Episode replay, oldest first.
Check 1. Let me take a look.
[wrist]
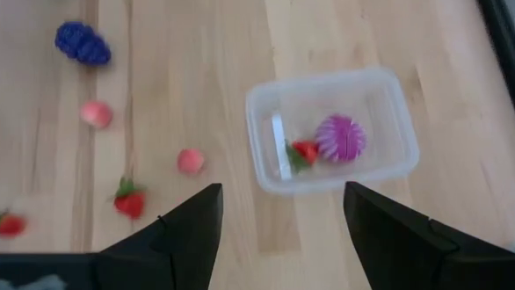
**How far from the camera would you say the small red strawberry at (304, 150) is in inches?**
From the viewpoint of this photo, the small red strawberry at (304, 150) is 12.6 in away.

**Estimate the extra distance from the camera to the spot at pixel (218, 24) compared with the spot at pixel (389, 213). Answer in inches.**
The distance from the camera to the spot at pixel (218, 24) exceeds that to the spot at pixel (389, 213) by 12.4 in.

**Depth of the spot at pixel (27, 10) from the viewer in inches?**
In camera coordinates, the spot at pixel (27, 10) has a depth of 15.4 in.

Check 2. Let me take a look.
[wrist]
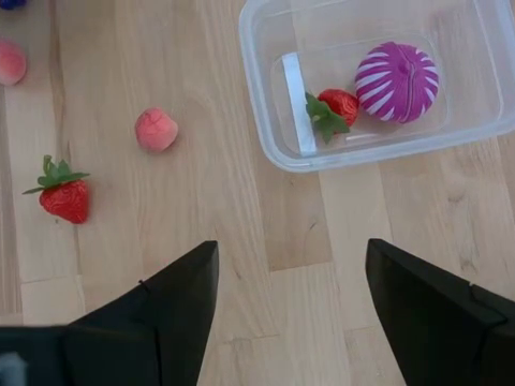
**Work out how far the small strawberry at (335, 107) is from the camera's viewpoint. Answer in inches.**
Relative to the camera, the small strawberry at (335, 107) sits at a depth of 9.5 in.

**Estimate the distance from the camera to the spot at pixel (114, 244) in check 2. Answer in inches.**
The spot at pixel (114, 244) in check 2 is at a depth of 10.3 in.

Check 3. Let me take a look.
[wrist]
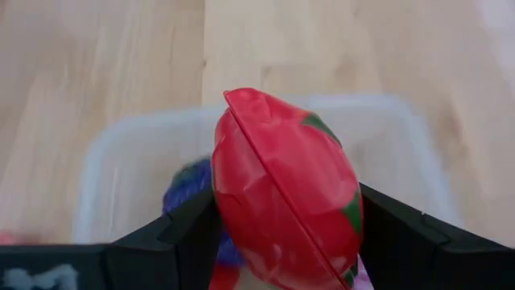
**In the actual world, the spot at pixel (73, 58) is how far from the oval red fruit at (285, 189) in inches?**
Straight-line distance, the spot at pixel (73, 58) to the oval red fruit at (285, 189): 9.6 in.

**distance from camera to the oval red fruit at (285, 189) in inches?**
The oval red fruit at (285, 189) sits 2.7 in from the camera.

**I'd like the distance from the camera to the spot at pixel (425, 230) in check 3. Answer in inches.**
Along the camera's viewing axis, the spot at pixel (425, 230) in check 3 is 2.5 in out.

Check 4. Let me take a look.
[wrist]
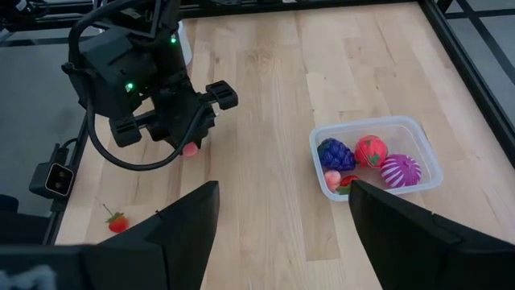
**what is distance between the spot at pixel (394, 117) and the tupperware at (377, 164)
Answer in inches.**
The 3D distance between the spot at pixel (394, 117) and the tupperware at (377, 164) comes to 3.3 in.

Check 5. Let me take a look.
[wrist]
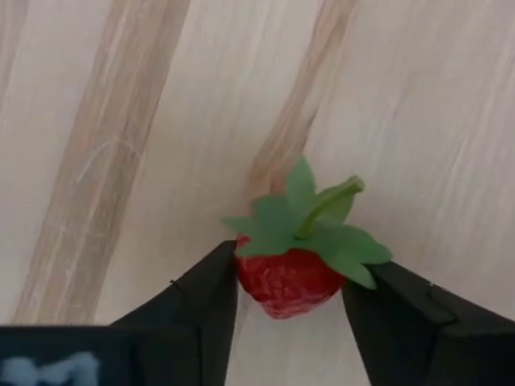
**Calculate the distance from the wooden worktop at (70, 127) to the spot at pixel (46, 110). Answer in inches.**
Measured point to point, the wooden worktop at (70, 127) and the spot at pixel (46, 110) are 0.4 in apart.

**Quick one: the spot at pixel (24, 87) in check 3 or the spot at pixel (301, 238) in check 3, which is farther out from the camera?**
Of the spot at pixel (301, 238) in check 3 and the spot at pixel (24, 87) in check 3, the one sitting further away is the spot at pixel (24, 87) in check 3.

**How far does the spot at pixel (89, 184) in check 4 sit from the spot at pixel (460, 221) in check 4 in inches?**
distance from the spot at pixel (460, 221) in check 4 to the spot at pixel (89, 184) in check 4 is roughly 23.0 in

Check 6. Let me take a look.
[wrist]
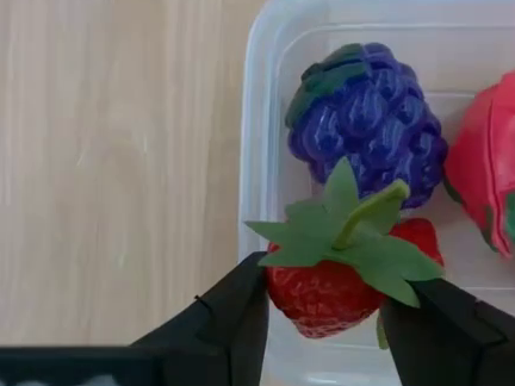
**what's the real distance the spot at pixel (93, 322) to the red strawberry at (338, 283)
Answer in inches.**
The estimated distance from the red strawberry at (338, 283) to the spot at pixel (93, 322) is 5.2 in.

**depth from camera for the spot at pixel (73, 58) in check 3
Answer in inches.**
From the lens, the spot at pixel (73, 58) in check 3 is about 8.8 in away.

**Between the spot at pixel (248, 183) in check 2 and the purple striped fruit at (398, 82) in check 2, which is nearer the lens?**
When the purple striped fruit at (398, 82) in check 2 and the spot at pixel (248, 183) in check 2 are compared by distance to the camera, the closer is the purple striped fruit at (398, 82) in check 2.

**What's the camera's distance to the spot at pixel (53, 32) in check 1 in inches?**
The spot at pixel (53, 32) in check 1 has a depth from the camera of 15.1 in.

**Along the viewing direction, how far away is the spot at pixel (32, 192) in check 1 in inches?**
In camera coordinates, the spot at pixel (32, 192) in check 1 has a depth of 13.1 in.

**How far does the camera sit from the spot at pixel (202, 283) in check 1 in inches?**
The distance between the camera and the spot at pixel (202, 283) in check 1 comes out to 3.1 in.

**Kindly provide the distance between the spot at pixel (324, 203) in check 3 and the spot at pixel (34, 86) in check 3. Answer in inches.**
The Euclidean distance from the spot at pixel (324, 203) in check 3 to the spot at pixel (34, 86) in check 3 measures 10.2 in.

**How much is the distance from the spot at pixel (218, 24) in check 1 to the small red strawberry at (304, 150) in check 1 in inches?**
The distance of the spot at pixel (218, 24) in check 1 from the small red strawberry at (304, 150) in check 1 is about 8.5 in.

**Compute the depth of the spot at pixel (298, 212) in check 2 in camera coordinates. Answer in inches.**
The spot at pixel (298, 212) in check 2 sits 10.4 in from the camera.

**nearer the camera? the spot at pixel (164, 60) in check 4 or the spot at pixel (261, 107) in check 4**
Of the spot at pixel (164, 60) in check 4 and the spot at pixel (261, 107) in check 4, the shallower in depth is the spot at pixel (164, 60) in check 4.

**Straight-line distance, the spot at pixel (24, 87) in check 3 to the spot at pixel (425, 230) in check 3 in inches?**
The spot at pixel (425, 230) in check 3 lies at a distance from the spot at pixel (24, 87) in check 3 of about 11.3 in.

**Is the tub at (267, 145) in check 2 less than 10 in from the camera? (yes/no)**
Yes.

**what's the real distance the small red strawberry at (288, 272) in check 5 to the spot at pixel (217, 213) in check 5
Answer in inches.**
As the crow flies, the small red strawberry at (288, 272) in check 5 to the spot at pixel (217, 213) in check 5 is 1.4 in.

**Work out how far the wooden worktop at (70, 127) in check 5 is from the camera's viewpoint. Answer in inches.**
From where the picture was taken, the wooden worktop at (70, 127) in check 5 is about 4.3 in away.

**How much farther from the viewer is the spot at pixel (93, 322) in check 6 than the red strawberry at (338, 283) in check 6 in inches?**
The spot at pixel (93, 322) in check 6 is farther from the camera than the red strawberry at (338, 283) in check 6 by 3.5 in.

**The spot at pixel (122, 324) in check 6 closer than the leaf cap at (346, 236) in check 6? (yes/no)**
No.

